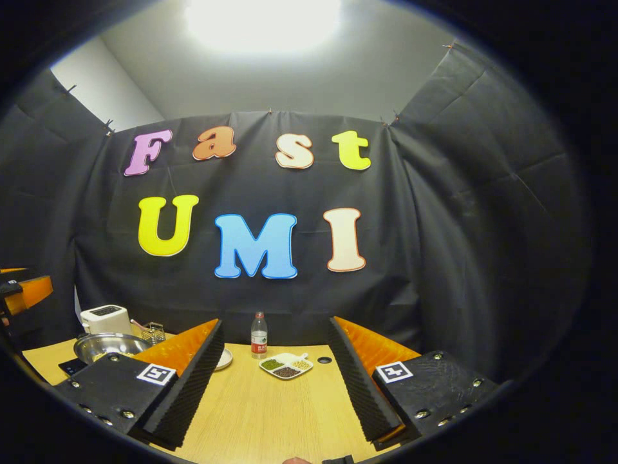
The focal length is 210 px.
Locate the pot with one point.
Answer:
(109, 347)

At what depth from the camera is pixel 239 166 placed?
864 mm

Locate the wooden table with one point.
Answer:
(259, 419)

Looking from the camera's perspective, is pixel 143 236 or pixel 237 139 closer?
pixel 143 236

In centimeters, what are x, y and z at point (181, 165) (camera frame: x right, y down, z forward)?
(-61.2, -38.1, 82.5)

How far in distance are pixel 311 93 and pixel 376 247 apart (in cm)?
208.5

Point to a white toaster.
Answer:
(105,318)

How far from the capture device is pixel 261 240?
2.682 ft

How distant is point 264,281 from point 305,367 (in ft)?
1.36

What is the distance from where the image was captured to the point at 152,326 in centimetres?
58.6

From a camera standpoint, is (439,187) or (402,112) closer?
(439,187)

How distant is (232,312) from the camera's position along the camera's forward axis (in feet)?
2.46

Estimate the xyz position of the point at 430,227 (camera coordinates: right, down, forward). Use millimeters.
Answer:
(508, -25, 745)

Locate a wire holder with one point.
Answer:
[153,332]

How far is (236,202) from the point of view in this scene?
0.83 metres

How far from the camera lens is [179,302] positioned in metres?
0.71

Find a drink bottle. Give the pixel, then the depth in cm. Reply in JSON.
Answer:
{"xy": [259, 335], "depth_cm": 63.8}

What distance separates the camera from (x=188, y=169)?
2.718ft

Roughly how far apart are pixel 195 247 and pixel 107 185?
0.76m

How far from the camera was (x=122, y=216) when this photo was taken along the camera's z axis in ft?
2.36

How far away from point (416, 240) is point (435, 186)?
0.27 metres
